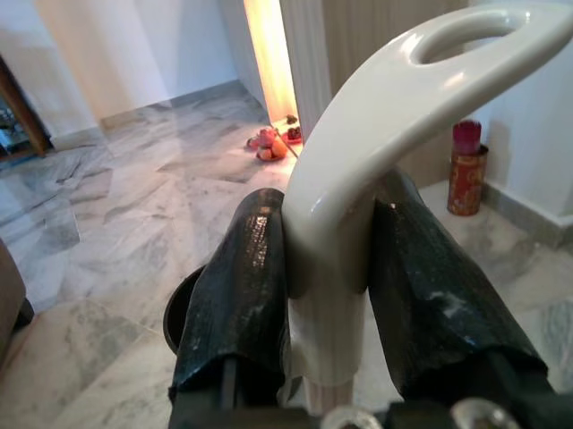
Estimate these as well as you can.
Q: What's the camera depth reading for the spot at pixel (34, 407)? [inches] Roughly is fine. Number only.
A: 37
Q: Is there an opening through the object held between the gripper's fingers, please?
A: Yes, there is.
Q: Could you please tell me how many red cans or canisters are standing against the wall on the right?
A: One
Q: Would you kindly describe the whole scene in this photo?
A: Two black gripper fingers hold a glossy white handle with an oval opening near its end, above a pale marble floor with grey veins. In the background, some round red and orange items lie on the floor near a warm glowing light, and a red and gold container stands by the wall on the right. The walls are pale with a grey skirting along the bottom.
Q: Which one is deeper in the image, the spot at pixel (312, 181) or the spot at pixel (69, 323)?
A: spot at pixel (69, 323)
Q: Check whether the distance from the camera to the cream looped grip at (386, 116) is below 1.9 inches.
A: nope
